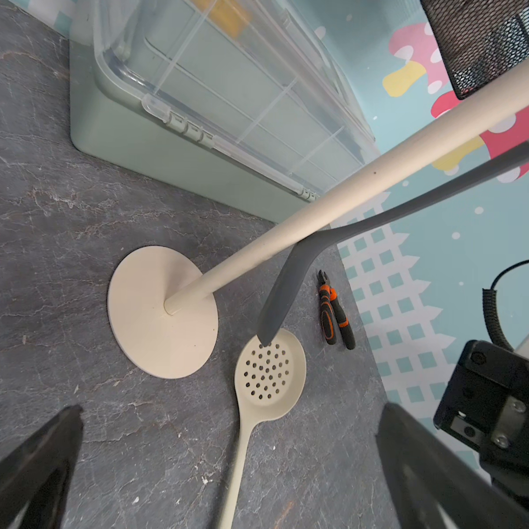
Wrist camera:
How far the fingers are from the cream skimmer at [269, 370] in cm?
29.4cm
